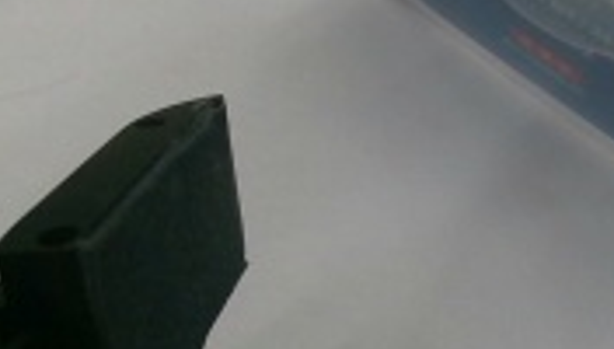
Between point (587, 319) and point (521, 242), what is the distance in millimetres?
21

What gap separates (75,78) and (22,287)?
115 millimetres

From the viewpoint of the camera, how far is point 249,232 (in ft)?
0.541

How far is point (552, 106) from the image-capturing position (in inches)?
6.88

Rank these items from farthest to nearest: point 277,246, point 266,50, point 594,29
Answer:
point 266,50 > point 277,246 > point 594,29

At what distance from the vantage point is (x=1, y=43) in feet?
0.627

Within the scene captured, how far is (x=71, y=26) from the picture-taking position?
0.192 metres

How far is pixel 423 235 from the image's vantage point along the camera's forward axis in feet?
0.530

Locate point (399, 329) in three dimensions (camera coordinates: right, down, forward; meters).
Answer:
(0.019, 0.031, 0.153)

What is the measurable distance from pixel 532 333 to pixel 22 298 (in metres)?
0.104

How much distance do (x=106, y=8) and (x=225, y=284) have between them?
110 millimetres

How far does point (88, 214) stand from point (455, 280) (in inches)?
3.72

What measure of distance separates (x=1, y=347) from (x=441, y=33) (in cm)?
13.5

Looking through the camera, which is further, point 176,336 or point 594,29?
point 594,29

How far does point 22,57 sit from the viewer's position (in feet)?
0.619

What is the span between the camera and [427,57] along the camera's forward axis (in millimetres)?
183

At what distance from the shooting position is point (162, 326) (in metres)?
0.089

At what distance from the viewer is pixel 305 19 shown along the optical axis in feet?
0.625

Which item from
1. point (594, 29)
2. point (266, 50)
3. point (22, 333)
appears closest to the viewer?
point (22, 333)

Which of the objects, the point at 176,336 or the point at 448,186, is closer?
the point at 176,336

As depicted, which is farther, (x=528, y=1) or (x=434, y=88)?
(x=434, y=88)

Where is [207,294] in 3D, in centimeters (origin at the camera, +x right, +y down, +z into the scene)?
(-1.2, 1.5, 10.0)

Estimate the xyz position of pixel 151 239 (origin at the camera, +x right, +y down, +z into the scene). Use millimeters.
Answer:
(-16, 7, 86)
